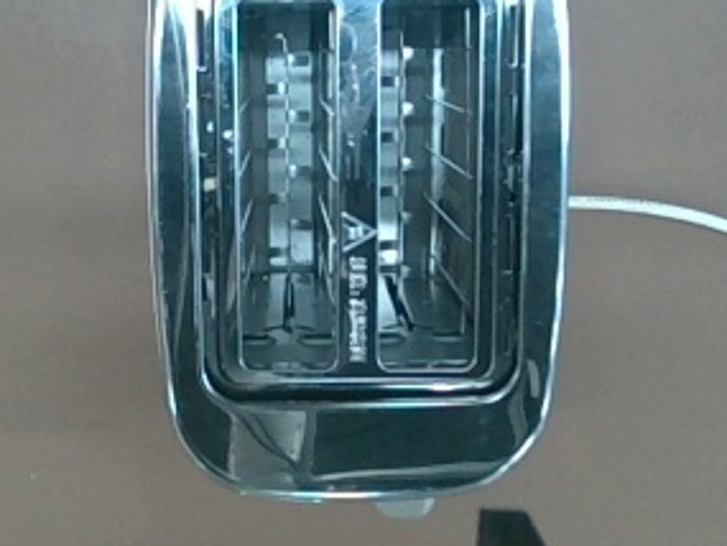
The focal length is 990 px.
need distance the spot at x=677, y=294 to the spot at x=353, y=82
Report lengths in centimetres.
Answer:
29.7 centimetres.
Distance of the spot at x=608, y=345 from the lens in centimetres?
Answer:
58.5 centimetres.
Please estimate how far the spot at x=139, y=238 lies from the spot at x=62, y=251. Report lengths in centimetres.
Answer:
4.4 centimetres.
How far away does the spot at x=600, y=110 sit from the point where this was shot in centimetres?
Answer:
55.4 centimetres.
